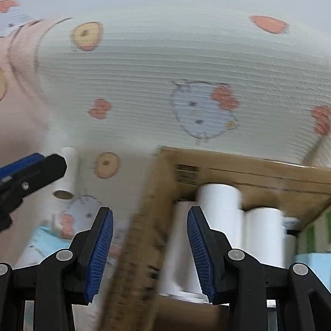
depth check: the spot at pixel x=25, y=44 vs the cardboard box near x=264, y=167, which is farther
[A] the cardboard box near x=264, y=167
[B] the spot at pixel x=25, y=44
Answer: [B] the spot at pixel x=25, y=44
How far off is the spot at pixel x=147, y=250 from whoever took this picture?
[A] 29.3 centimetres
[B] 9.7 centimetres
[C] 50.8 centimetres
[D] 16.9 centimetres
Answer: [D] 16.9 centimetres
